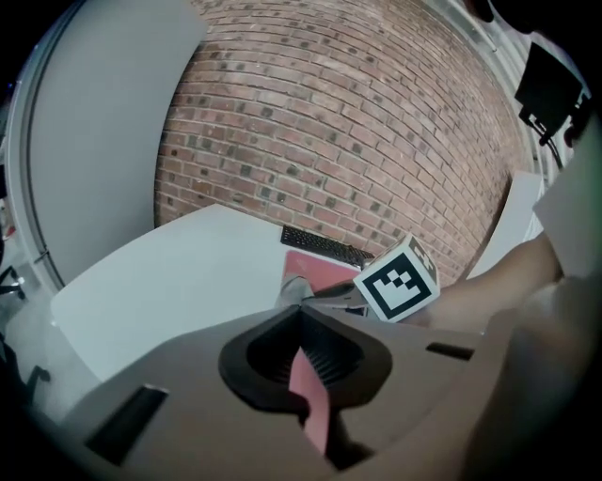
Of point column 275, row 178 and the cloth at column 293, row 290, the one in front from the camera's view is the cloth at column 293, row 290.
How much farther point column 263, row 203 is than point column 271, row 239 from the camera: 10.1 centimetres.
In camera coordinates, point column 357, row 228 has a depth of 61.1 centimetres.
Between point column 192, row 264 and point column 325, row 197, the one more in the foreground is point column 192, row 264.
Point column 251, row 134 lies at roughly 44.9 centimetres from the camera.
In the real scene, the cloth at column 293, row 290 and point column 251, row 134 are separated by 55.0 centimetres, point to point.
